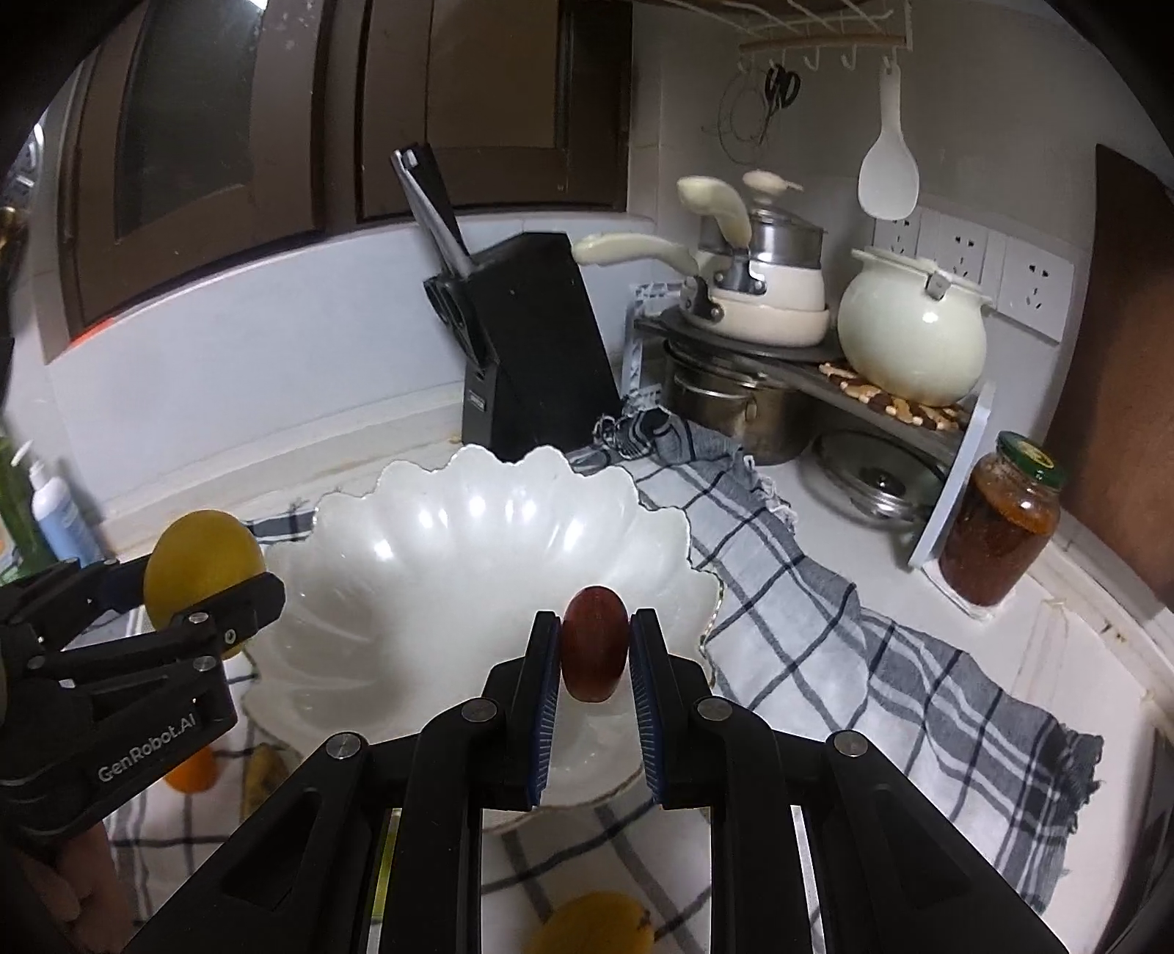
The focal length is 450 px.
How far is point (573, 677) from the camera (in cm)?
11.5
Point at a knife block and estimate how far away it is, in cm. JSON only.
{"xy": [536, 346], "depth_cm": 39.9}
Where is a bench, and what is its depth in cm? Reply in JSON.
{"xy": [918, 610], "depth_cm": 31.2}
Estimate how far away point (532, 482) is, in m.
0.352
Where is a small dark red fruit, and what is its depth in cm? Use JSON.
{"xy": [595, 644], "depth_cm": 11.4}
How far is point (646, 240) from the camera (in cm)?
34.1
